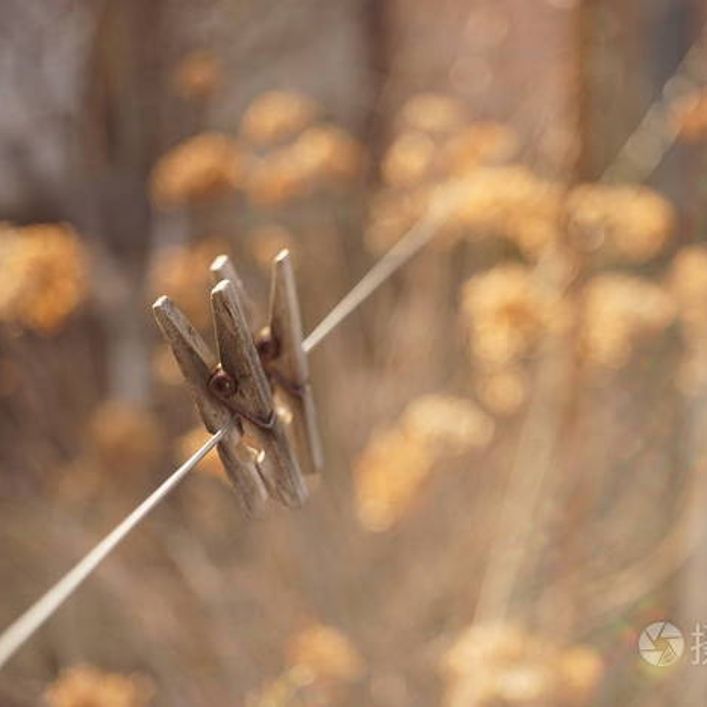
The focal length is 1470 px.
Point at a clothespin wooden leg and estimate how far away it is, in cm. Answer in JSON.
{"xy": [253, 392], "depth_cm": 43.9}
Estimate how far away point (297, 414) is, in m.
0.48
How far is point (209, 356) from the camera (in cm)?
43.8
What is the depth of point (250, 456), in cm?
44.7
